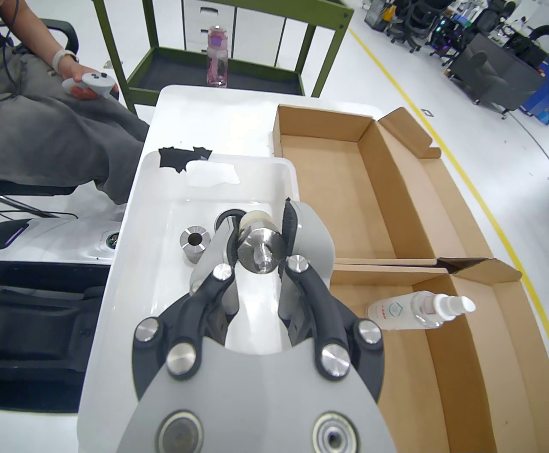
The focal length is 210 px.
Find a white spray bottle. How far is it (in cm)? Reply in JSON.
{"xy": [411, 311], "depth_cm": 21.5}
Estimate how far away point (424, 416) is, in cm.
23.7
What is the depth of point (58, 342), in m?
0.452
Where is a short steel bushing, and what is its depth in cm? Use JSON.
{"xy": [196, 245], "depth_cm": 27.4}
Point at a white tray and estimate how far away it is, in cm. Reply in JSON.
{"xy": [128, 240], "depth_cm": 20.7}
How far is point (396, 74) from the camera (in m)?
2.346
